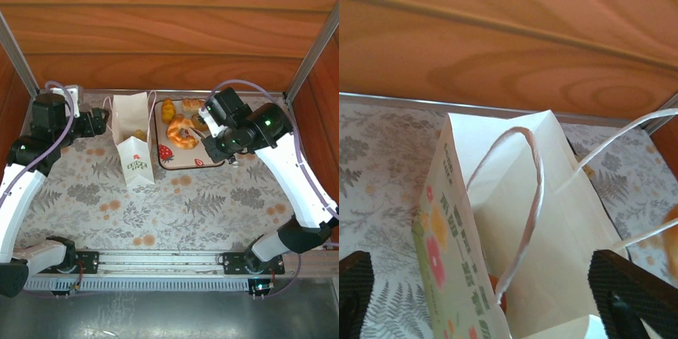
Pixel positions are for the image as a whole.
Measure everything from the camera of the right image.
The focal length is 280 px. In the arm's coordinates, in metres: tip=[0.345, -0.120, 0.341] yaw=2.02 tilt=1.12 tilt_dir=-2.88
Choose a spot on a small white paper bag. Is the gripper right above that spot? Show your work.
Small white paper bag: at (561, 233)
Spot straight below the gripper: (390, 337)
Offset right in the image ~ 0.133 m
Offset up in the image ~ 0.079 m
Image right, in the arm's axes = (cos(yaw), sin(yaw)) = (cos(2.02), sin(2.02)) = (-0.434, 0.901)
Image up, in the arm's axes = (-sin(yaw), cos(yaw)) = (-0.901, -0.434)
Move = offset right * image right + offset up * image up = 0.133 * (-0.434, 0.901) + 0.079 * (-0.901, -0.434) = (-0.129, 0.086) m
New position = tip + move = (0.345, -0.120) + (-0.129, 0.086) = (0.216, -0.034) m
Distance to move = sqrt((-0.129)**2 + 0.086**2) = 0.155 m
Lined up (within 0.02 m)? 0.155 >= 0.02, so no
